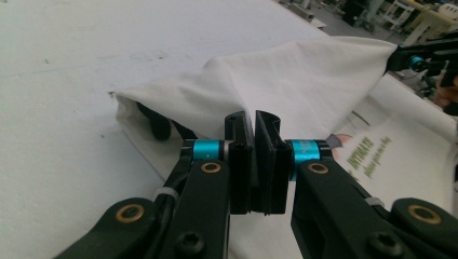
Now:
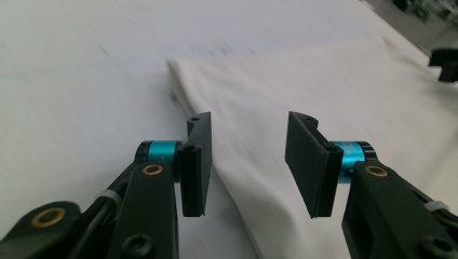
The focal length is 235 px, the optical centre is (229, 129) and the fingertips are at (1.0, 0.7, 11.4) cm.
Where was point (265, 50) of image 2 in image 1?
[201, 55]
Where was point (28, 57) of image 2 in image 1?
out of view
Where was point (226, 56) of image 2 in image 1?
[164, 62]
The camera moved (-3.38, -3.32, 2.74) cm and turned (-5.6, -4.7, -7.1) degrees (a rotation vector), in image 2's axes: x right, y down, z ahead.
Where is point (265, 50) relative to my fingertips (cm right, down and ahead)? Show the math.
In image 1: (201, 55)
Lens distortion: small
Without the rotation = (201, 55) rotated by (5.6, 4.7, 7.1) degrees = (231, 28)
Shift in x = 231 - 265 = -34 px
Pixels from centre = 231 - 229 = 2 px
Depth = (focal length * move right - pixels from centre * move ahead) / shift = (235 * (-3.38) - 2 * 2.74) / (-34) = (-794.3 - 5.48) / (-34) = -799.78 / (-34) = 23.5 cm
Right of the camera = (x - centre x) * depth / focal length = (265 - 229) * 23.5 / 235 = 3.6 cm
Down from the camera = (y - centre y) * depth / focal length = (50 - 129) * 23.5 / 235 = -7.9 cm
From the fingertips = (right, down, depth) - fingertips = (3.6, -7.9, 23.5) - (1.0, 0.7, 11.4) = (2.6, -8.6, 12.1) cm
Would closing now pinch that exact spot? no
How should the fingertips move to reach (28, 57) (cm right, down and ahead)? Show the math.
In image 1: out of view, so can't triangulate
Depth by eye ~ 13.6 cm
Right of the camera = (x - centre x) * depth / focal length = (28 - 229) * 13.6 / 235 = -11.6 cm
Down from the camera = (y - centre y) * depth / focal length = (57 - 129) * 13.6 / 235 = -4.2 cm
From the fingertips = (right, down, depth) - fingertips = (-11.6, -4.2, 13.6) - (1.0, 0.7, 11.4) = (-12.6, -4.9, 2.2) cm
Would closing now pinch that exact spot? no
